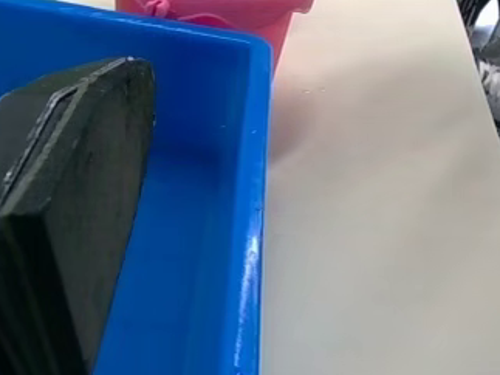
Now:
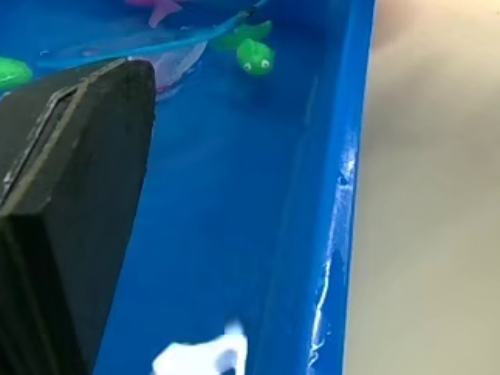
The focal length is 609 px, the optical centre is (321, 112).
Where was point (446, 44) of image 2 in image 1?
[347, 144]
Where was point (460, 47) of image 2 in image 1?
[362, 145]
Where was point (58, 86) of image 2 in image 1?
on the gripper
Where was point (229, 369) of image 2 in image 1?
out of view
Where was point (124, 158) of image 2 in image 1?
on the gripper
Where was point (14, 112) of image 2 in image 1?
on the gripper
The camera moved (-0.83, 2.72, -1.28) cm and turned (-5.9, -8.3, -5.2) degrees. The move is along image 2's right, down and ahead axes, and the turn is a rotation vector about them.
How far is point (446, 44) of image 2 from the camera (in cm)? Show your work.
Match in image 1: (347, 144)
Lens distortion: small
With the camera's turn undone = (347, 144) rotated by (5.9, 8.3, 5.2) degrees = (436, 88)
Disparity in y = 88 - 44 = 44 px
Pixels from centre = 88 - 112 = -24 px
Depth = (focal length · move down - pixels from centre · move ahead) / disparity = (609 · 2.72 - (-24) · (-1.28)) / 44 = (1656.48 - 30.72) / 44 = 1625.76 / 44 = 36.9 cm
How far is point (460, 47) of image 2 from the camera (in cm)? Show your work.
Match in image 1: (362, 145)
Lens distortion: small
With the camera's turn undone = (362, 145) rotated by (5.9, 8.3, 5.2) degrees = (452, 90)
Disparity in y = 90 - 47 = 43 px
Pixels from centre = 90 - 112 = -22 px
Depth = (focal length · move down - pixels from centre · move ahead) / disparity = (609 · 2.72 - (-22) · (-1.28)) / 43 = (1656.48 - 28.16) / 43 = 1628.32 / 43 = 37.9 cm
